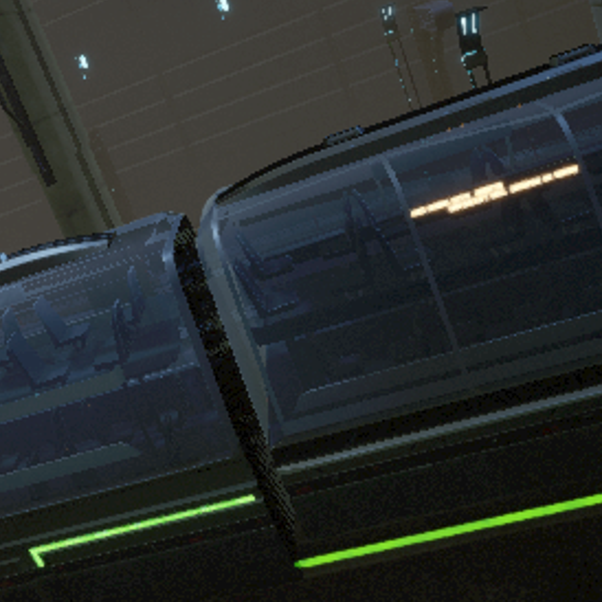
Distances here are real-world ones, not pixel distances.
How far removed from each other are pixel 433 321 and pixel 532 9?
1696cm

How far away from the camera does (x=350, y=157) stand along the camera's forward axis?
8.83 meters

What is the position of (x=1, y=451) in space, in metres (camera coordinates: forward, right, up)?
(12.09, -5.29, -2.64)

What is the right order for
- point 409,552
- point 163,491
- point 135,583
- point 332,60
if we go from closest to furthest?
point 163,491 < point 135,583 < point 409,552 < point 332,60

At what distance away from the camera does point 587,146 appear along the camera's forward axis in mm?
21112

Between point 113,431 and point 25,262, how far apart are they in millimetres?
3470

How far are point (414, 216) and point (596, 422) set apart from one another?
3173 millimetres

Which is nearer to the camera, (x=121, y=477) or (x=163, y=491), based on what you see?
(x=163, y=491)

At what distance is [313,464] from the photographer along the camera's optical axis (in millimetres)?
9172

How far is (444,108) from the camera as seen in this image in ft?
28.7

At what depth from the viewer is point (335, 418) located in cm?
887

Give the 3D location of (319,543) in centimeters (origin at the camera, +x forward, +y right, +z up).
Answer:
(1127, 13, -344)

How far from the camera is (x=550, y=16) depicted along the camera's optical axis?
24204 mm

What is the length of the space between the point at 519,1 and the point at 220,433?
63.9 ft

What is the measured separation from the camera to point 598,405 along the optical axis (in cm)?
913

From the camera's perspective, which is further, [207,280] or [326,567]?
[326,567]

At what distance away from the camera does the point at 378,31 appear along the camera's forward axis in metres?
23.9

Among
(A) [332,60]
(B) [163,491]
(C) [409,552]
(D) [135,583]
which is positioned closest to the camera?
(B) [163,491]

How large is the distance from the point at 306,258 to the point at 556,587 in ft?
17.0

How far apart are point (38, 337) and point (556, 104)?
67.8 feet

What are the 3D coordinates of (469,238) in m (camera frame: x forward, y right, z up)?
(10.12, 2.15, 0.92)

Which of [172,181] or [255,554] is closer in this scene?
[255,554]

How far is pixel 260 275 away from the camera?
10096 millimetres
